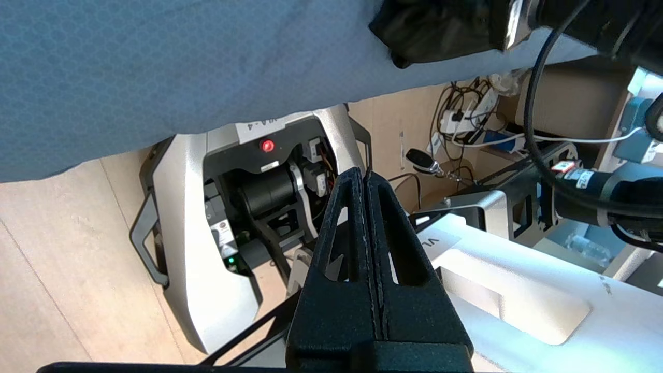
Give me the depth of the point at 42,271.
74.0 cm
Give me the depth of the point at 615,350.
23.8 cm
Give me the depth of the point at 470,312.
29.8 cm
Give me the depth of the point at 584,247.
141.4 cm
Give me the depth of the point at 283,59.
30.1 cm
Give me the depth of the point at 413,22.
31.5 cm
